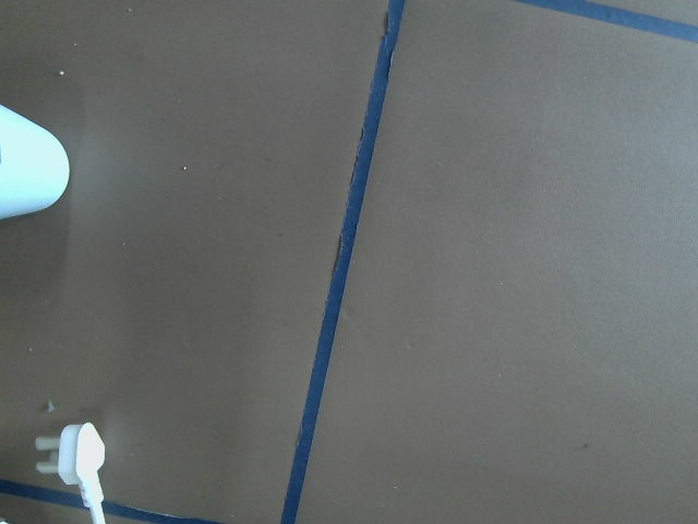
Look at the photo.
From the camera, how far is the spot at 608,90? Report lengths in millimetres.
332
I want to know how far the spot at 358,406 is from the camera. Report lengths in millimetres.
347
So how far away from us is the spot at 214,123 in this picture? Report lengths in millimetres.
331
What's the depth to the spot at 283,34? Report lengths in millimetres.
327
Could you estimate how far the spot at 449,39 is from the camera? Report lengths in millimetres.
328
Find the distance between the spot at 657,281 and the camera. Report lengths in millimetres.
343
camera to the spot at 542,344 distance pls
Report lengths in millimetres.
345
